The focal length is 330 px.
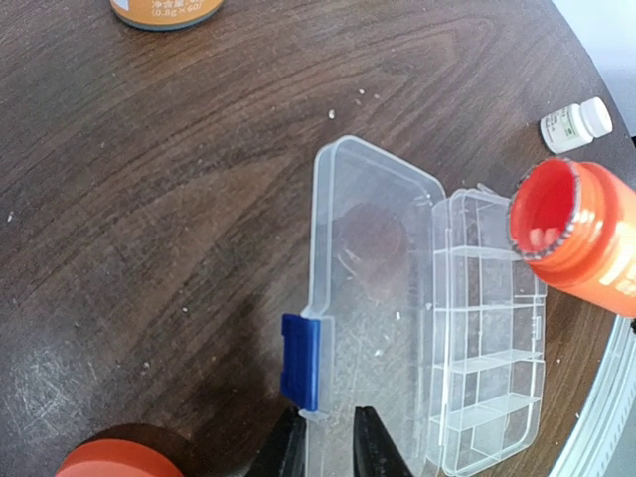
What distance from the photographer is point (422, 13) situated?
0.169 m

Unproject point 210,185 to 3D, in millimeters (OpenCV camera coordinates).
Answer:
(-40, -22, 109)

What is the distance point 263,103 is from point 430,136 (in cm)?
8.1

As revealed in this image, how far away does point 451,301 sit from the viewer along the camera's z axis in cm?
12.3

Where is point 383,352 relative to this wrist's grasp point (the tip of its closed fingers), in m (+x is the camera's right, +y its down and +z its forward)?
(0.020, -0.013, 0.030)

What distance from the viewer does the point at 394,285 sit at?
0.418ft

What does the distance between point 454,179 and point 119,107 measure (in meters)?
0.150

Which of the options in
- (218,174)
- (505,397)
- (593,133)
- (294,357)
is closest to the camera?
(294,357)

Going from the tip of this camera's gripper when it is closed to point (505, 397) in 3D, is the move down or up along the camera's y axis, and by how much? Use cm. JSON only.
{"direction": "down", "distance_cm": 2.1}

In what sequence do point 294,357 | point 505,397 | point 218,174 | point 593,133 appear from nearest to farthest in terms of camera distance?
1. point 294,357
2. point 218,174
3. point 505,397
4. point 593,133

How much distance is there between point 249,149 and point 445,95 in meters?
0.114

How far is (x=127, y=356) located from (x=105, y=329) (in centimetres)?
1.1

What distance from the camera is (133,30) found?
0.102 m

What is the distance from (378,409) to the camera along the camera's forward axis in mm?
119

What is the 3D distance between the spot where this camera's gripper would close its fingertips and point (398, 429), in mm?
47

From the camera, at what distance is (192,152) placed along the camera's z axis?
0.355 ft

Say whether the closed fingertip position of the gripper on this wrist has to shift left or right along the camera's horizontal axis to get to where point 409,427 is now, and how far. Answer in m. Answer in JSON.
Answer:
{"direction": "right", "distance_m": 0.034}

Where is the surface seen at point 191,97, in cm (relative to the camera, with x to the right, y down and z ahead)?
(-5.1, -5.6, 11.0)

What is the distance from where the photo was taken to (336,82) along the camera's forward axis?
13.5cm

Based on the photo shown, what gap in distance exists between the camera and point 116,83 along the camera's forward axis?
0.099 metres

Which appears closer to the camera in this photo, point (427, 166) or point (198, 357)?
point (198, 357)

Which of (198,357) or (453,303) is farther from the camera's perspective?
(453,303)

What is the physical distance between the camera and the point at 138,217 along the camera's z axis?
98 mm

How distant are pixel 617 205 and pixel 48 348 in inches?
7.77

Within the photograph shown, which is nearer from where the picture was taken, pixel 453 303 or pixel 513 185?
pixel 453 303

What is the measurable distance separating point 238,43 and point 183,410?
14.3cm

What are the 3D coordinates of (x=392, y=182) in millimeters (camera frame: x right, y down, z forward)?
(25, -26, 126)
